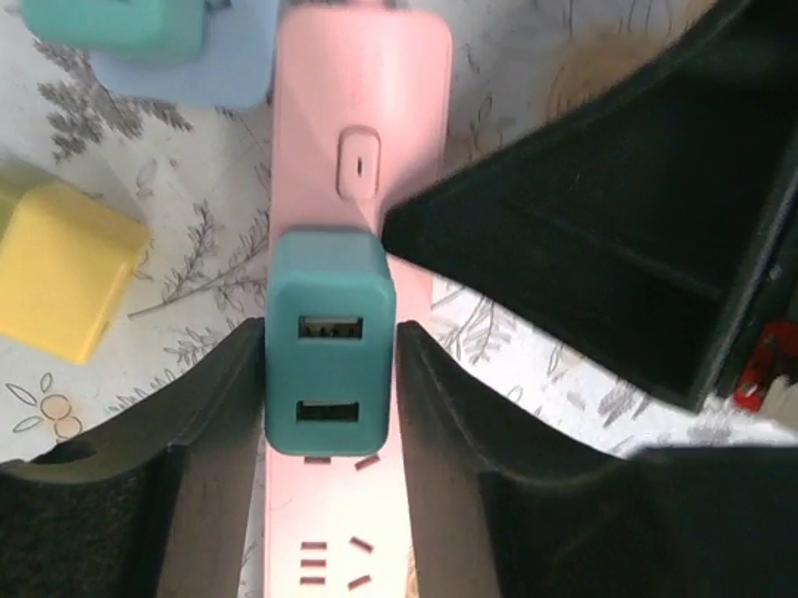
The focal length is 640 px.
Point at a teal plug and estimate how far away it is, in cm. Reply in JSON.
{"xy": [332, 289], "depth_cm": 12.7}
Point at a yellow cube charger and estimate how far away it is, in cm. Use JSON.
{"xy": [41, 259], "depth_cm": 16.4}
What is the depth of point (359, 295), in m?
0.13
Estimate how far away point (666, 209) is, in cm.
11.7
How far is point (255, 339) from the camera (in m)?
0.13
